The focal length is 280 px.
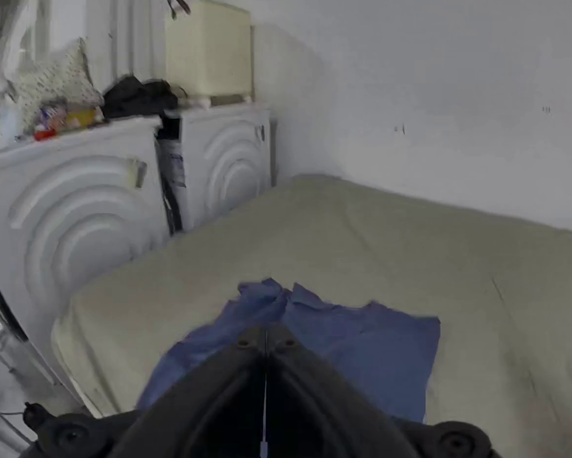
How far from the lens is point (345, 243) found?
2.394 ft

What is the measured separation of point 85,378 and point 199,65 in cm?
111.5

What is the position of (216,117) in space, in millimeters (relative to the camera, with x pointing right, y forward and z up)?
(-246, 921, 400)

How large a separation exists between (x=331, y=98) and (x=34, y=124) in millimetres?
1166

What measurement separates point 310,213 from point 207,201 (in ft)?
1.231

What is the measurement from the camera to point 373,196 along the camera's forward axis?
107.0 cm

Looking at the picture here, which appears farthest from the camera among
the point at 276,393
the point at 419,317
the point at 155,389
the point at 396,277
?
the point at 396,277

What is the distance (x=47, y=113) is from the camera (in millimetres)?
507

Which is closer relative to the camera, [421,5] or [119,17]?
[421,5]

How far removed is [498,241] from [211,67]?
1258 millimetres

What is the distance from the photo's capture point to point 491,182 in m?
0.955

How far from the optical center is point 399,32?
905mm

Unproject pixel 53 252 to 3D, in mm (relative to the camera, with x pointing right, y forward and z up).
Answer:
(-558, 516, -68)

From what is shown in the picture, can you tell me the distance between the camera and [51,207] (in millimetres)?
493

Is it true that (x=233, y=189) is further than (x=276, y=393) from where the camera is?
Yes

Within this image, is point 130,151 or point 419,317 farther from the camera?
point 130,151

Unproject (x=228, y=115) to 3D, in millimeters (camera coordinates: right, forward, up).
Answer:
(-215, 971, 427)

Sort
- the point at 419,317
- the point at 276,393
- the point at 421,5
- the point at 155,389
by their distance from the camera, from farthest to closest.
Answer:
the point at 421,5
the point at 419,317
the point at 155,389
the point at 276,393

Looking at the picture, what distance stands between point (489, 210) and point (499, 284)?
24.53 inches

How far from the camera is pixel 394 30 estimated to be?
0.911 meters

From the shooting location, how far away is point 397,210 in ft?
3.076

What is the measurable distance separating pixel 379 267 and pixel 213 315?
38.1 cm

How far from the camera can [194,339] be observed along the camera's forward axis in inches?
16.51
